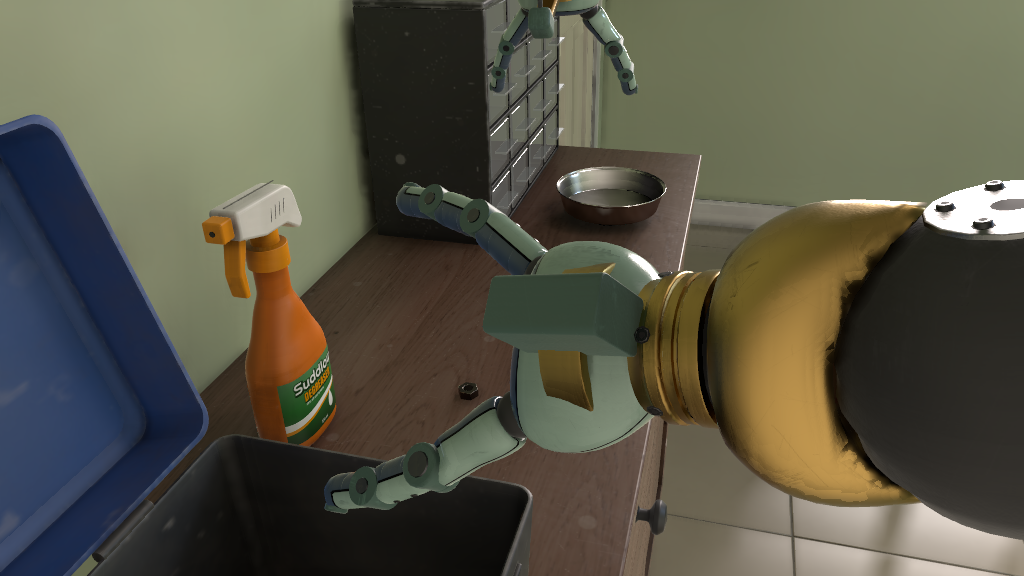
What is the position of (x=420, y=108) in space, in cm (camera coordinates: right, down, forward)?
(-11.1, -21.7, 94.3)

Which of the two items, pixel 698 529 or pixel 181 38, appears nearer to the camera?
pixel 181 38

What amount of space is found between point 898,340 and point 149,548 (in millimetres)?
425

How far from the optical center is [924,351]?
0.132m

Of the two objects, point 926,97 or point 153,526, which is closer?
point 153,526

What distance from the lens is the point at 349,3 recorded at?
3.087 feet

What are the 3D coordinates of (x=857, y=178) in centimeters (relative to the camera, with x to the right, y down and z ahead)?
(122.4, -38.8, 276.4)

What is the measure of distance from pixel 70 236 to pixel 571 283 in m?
0.383

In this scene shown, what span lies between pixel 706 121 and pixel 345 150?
2095 mm

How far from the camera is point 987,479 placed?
130 millimetres

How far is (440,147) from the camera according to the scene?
96.1 cm

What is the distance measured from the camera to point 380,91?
0.947m

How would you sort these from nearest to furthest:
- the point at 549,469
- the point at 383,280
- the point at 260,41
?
the point at 549,469
the point at 260,41
the point at 383,280

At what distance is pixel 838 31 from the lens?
2561 millimetres

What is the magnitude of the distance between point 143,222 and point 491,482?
1.272 ft

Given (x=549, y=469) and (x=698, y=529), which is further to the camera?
(x=698, y=529)

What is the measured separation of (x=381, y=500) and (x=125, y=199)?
495 mm

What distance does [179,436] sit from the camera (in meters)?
0.486

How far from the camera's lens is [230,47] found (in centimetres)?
72.9

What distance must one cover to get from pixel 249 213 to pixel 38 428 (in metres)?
0.196

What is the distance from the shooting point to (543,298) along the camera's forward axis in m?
0.176

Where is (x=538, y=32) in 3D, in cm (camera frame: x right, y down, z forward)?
(1.6, -15.7, 47.8)

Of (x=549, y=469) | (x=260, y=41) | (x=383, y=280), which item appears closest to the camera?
(x=549, y=469)
